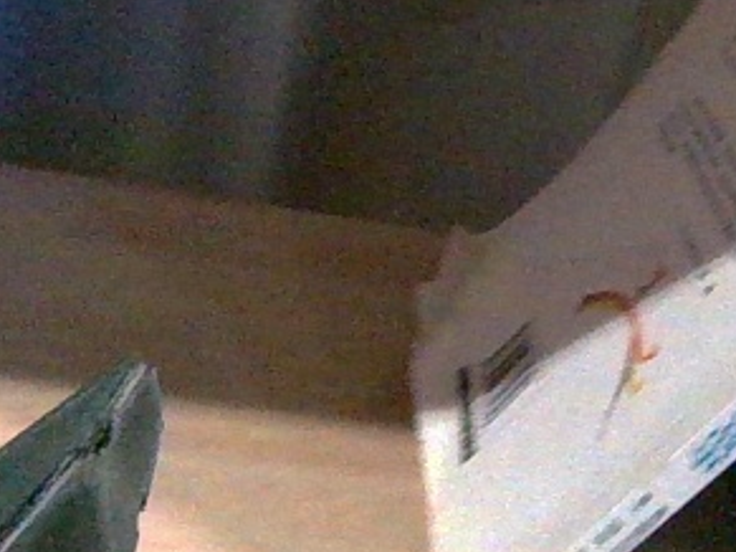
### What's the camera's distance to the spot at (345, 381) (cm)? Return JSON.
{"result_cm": 31.6}

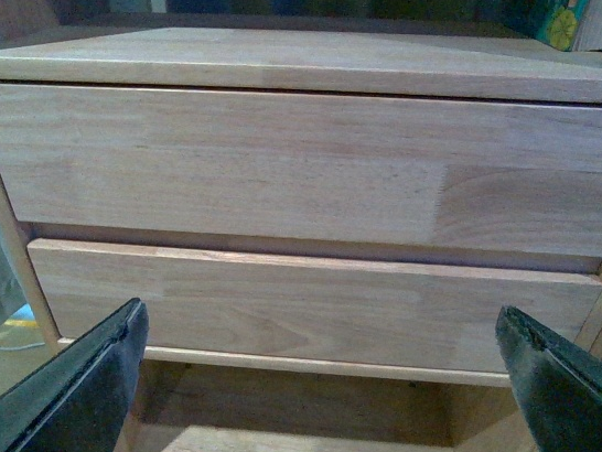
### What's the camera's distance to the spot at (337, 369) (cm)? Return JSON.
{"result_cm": 48.4}

